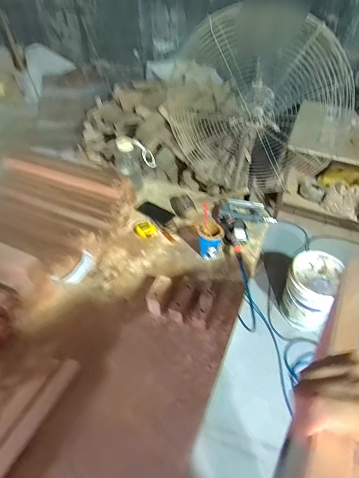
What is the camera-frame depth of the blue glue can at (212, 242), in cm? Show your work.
Opposite edges: (209, 220), (212, 259)
Actual size across the line of sight ≈ 13.8 cm
Size in the image = √((212 - 209)² + (259 - 220)²) = 39 px
Focal length ≈ 310 px
Distance from the camera = focal length × actual size / size in the image = 310 × 13.8 / 39 = 109.7 cm
